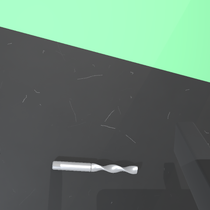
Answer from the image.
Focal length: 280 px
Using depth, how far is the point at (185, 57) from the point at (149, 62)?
0.052 m
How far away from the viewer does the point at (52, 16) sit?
0.373 m
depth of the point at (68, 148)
0.404 m
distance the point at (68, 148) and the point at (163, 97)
0.158 m
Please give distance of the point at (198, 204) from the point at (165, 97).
0.303 m
